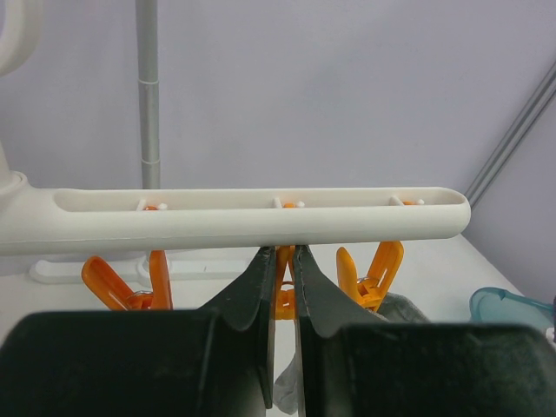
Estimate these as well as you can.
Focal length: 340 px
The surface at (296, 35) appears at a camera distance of 0.47 metres.
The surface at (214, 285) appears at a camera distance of 0.62 metres.
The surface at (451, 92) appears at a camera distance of 0.65 metres.
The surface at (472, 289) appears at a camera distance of 0.75 metres.
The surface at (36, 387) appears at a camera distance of 0.03 metres.
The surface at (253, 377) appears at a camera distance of 0.07 metres.
